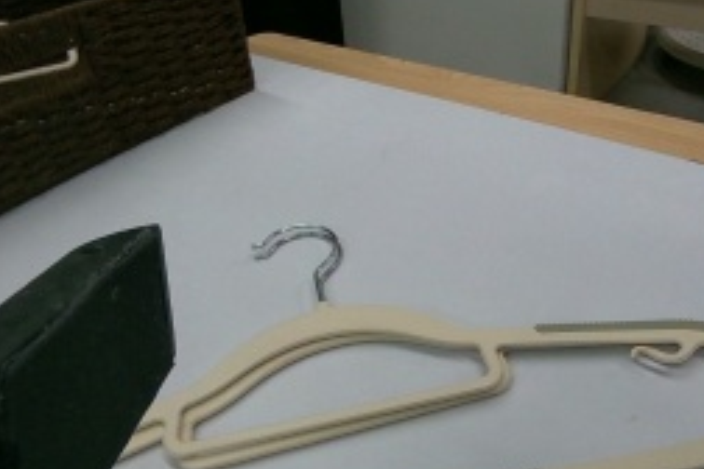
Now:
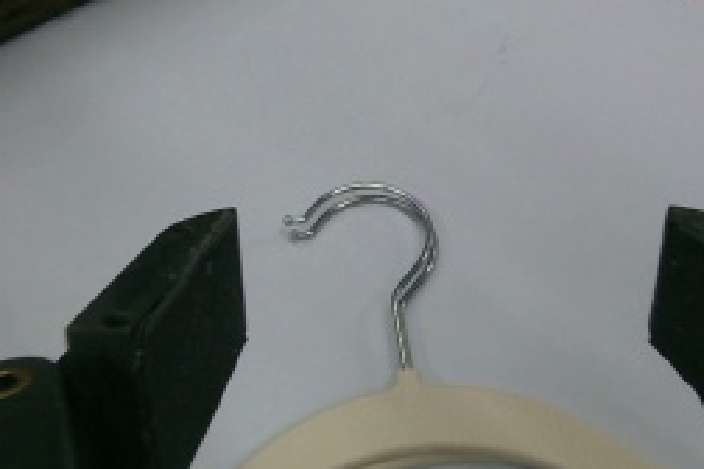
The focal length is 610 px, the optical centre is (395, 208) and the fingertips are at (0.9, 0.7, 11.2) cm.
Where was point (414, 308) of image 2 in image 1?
[329, 281]
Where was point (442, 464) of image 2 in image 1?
[341, 342]
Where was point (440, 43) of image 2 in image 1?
[345, 153]
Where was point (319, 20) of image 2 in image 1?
[269, 149]
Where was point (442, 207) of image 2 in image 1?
[346, 233]
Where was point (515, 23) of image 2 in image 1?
[392, 138]
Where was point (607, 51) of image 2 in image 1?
[448, 147]
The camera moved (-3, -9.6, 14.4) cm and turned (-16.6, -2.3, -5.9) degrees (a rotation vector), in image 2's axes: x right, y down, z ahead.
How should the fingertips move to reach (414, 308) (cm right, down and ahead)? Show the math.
In image 1: (329, 281)
Lens distortion: small
Without the rotation = (329, 281) rotated by (16.6, 2.3, 5.9) degrees = (355, 97)
Shift in y = 97 − 308 = -211 px
Pixels from centre = 97 − 208 = -111 px
Depth = (focal length × move down − pixels from centre × move ahead) / shift = (610 × (-9.6) − (-111) × 14.4) / (-211) = (-5856 − (-1598.4)) / (-211) = -4257.6 / (-211) = 20.2 cm
Right of the camera = (x − centre x) × depth / focal length = (414 − 395) × 20.2 / 610 = 0.6 cm
Down from the camera = (y − centre y) × depth / focal length = (308 − 208) × 20.2 / 610 = 3.3 cm
Offset = (right, down, depth) − fingertips = (0.6, 3.3, 20.2) − (0.9, 0.7, 11.2) = (-0.3, 2.6, 9.0) cm
Between the fingers? no
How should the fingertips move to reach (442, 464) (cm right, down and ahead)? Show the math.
In image 1: (341, 342)
Lens distortion: small
Without the rotation = (341, 342) rotated by (16.6, 2.3, 5.9) degrees = (362, 158)
Shift in y = 158 − 464 = -306 px
Pixels from centre = 158 − 208 = -50 px
Depth = (focal length × move down − pixels from centre × move ahead) / shift = (610 × (-9.6) − (-50) × 14.4) / (-306) = (-5856 − (-720)) / (-306) = -5136 / (-306) = 16.8 cm
Right of the camera = (x − centre x) × depth / focal length = (442 − 395) × 16.8 / 610 = 1.3 cm
Down from the camera = (y − centre y) × depth / focal length = (464 − 208) × 16.8 / 610 = 7.1 cm
Offset = (right, down, depth) − fingertips = (1.3, 7.1, 16.8) − (0.9, 0.7, 11.2) = (0.4, 6.4, 5.6) cm
Between the fingers? no
